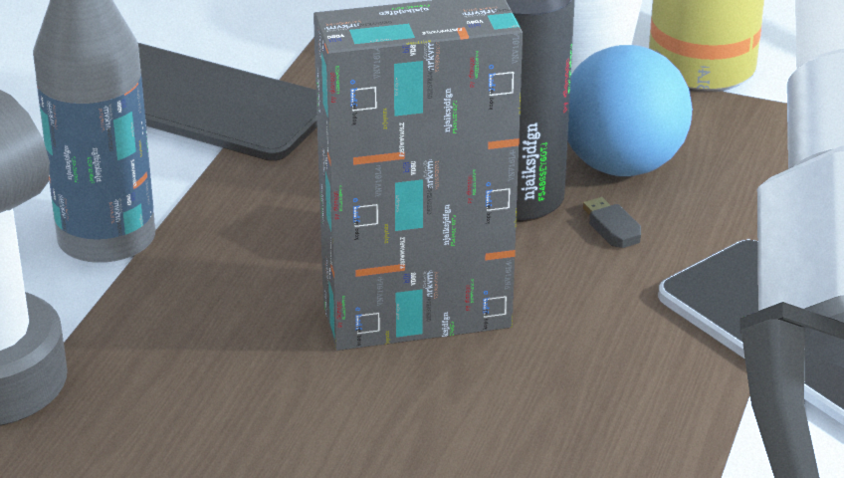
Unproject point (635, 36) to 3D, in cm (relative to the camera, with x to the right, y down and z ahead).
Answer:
(13.4, -12.7, 123.7)

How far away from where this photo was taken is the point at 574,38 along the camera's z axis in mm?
1123

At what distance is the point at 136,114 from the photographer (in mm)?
1002

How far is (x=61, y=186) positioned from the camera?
1015mm

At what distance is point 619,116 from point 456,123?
0.558 ft

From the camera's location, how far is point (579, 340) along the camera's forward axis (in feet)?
3.224

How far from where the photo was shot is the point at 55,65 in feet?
3.188

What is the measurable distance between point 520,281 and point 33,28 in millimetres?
401

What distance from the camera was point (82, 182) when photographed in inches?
39.65

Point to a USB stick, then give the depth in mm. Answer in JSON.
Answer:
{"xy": [613, 223], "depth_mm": 1050}

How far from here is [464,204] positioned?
94.0 cm

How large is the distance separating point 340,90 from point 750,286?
0.253m

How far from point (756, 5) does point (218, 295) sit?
0.371 meters

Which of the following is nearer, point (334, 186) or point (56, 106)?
point (334, 186)

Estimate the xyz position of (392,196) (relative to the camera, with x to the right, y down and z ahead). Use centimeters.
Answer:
(-1.4, -2.0, 92.9)

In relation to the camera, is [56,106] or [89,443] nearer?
[89,443]

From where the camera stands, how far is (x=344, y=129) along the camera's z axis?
90.2 centimetres

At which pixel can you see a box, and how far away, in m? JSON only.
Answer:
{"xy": [417, 168], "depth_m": 0.923}

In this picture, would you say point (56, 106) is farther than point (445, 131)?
Yes
